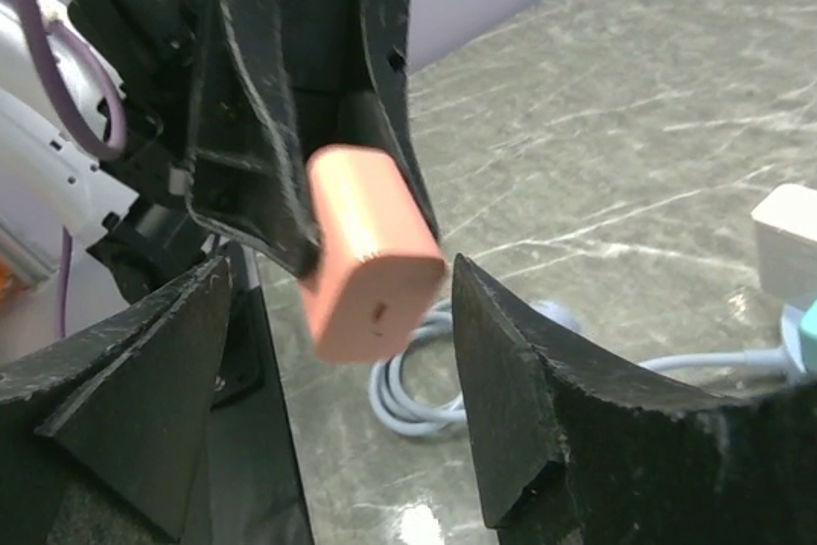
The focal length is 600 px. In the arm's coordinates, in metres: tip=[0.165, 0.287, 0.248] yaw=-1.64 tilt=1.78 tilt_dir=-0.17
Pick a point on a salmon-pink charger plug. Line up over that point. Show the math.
Salmon-pink charger plug: pixel (371, 286)
Going straight down, the gripper lands at: (336, 273)
Offset right in the image ≈ 0.008 m
Offset up in the image ≈ -0.005 m
Image right, in the arm's axes = (cos(yaw), sin(yaw)) = (cos(-1.64), sin(-1.64)) = (-0.069, -0.998)
Image up, in the arm's axes = (-sin(yaw), cos(yaw)) = (0.998, -0.069)
Move = offset right × image right + offset up × image up = 0.008 × (-0.069, -0.998) + (-0.005) × (0.998, -0.069) = (-0.006, -0.008) m
Target = tip + move = (0.165, 0.287) + (-0.006, -0.008) = (0.159, 0.279) m
Length of the move = √((-0.006)² + (-0.008)²) = 0.010 m
Lined up to begin with (within 0.02 m)? 0.010 < 0.02, so yes
